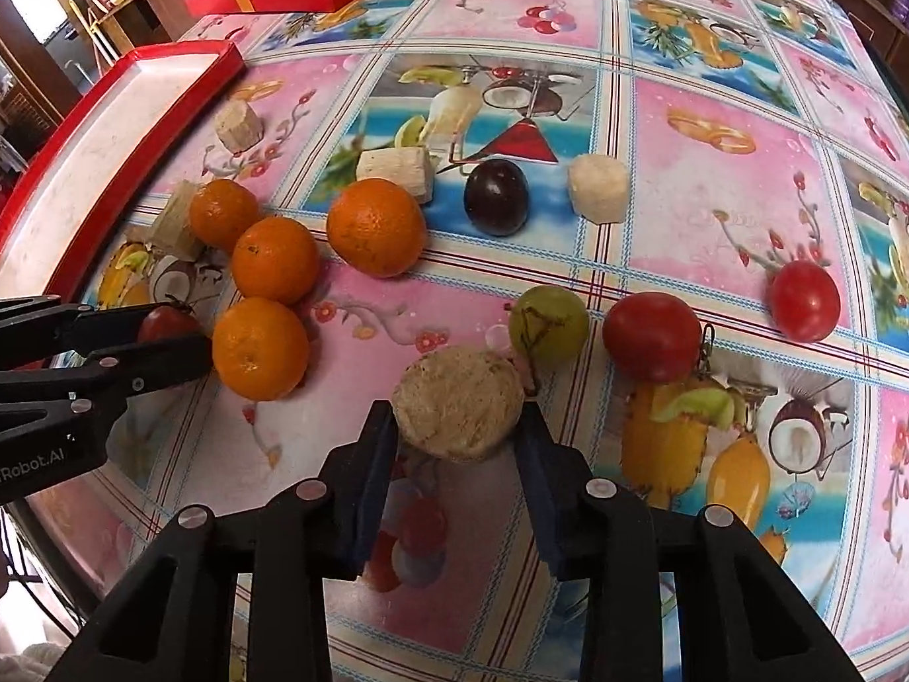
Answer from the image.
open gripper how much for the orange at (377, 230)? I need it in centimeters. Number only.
3.6
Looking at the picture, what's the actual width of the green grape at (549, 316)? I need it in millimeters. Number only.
25
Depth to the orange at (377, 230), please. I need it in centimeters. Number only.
13.1
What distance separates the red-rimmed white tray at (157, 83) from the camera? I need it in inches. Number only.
10.3
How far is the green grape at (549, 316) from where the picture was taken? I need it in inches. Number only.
4.7
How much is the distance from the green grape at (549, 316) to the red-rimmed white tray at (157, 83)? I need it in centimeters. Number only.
39.9
